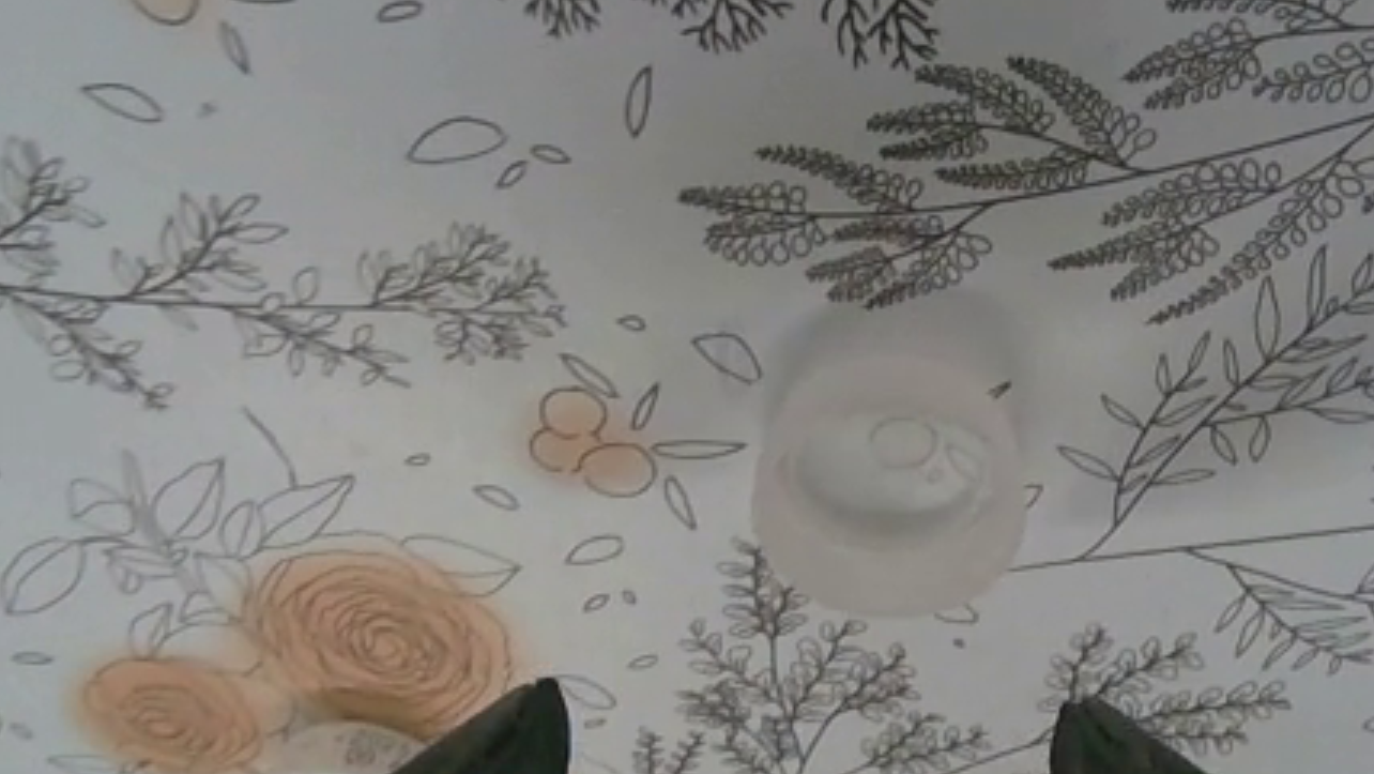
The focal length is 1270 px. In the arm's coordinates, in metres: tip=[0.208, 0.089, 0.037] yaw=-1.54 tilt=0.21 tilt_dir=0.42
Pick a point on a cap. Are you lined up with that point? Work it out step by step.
Cap: at (890, 457)
Where the gripper would land: (826, 566)
Offset right in the image ~ 0.009 m
Offset up in the image ~ 0.019 m
Image right, in the arm's axes = (cos(yaw), sin(yaw)) = (cos(-1.54), sin(-1.54)) = (0.031, -1.000)
Image up, in the arm's axes = (-sin(yaw), cos(yaw)) = (1.000, 0.031)
Move = offset right * image right + offset up * image up = 0.009 * (0.031, -1.000) + 0.019 * (1.000, 0.031) = (0.019, -0.008) m
Goal = tip + move = (0.208, 0.089) + (0.019, -0.008) = (0.227, 0.081) m
Distance to move = sqrt(0.019**2 + (-0.008)**2) = 0.021 m
Lined up (within 0.02 m)? 0.021 >= 0.02, so no
